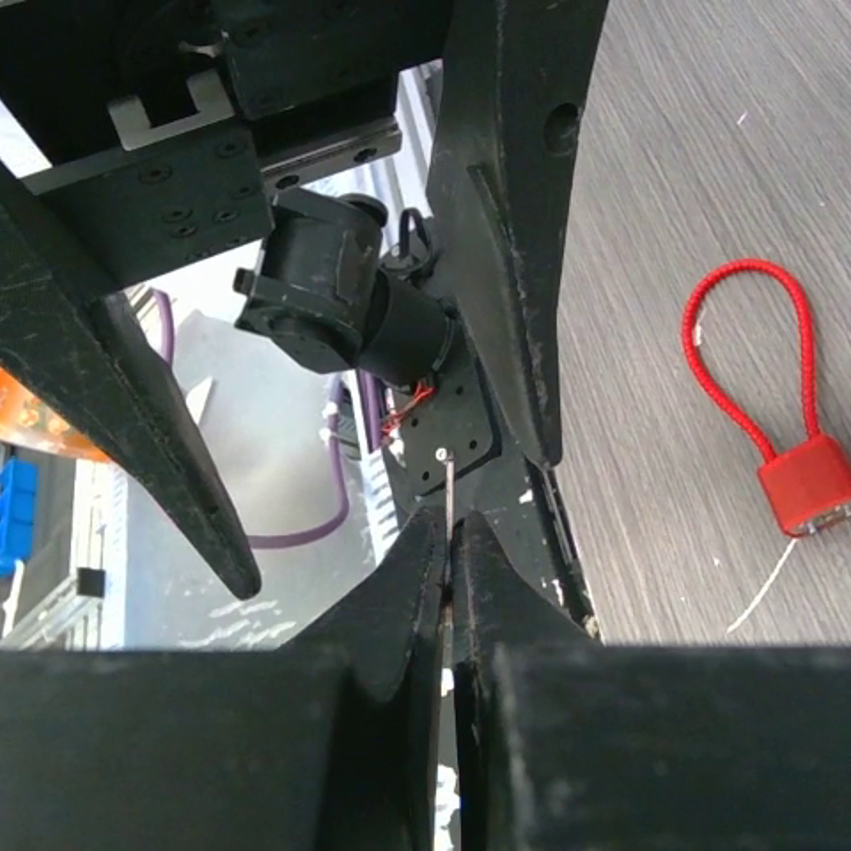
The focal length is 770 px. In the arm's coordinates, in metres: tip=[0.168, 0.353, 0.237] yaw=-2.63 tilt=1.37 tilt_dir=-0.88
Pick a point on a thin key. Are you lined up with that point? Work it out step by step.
Thin key: at (447, 483)
Going straight down, the gripper lands at: (818, 657)
Offset right in the picture: about -0.188 m
Offset up in the picture: about 0.119 m
Picture right, in the arm's axes = (cos(yaw), sin(yaw)) = (cos(-2.63), sin(-2.63)) = (-0.872, -0.490)
Picture up, in the arm's axes = (-sin(yaw), cos(yaw)) = (0.490, -0.872)
Move = offset right * picture right + offset up * picture up = -0.188 * (-0.872, -0.490) + 0.119 * (0.490, -0.872) = (0.222, -0.012) m
Target = tip + move = (0.168, 0.353) + (0.222, -0.012) = (0.390, 0.341) m
Length of the move = sqrt(0.222^2 + (-0.012)^2) = 0.222 m
Lined up (within 0.02 m)? 0.222 >= 0.02, so no
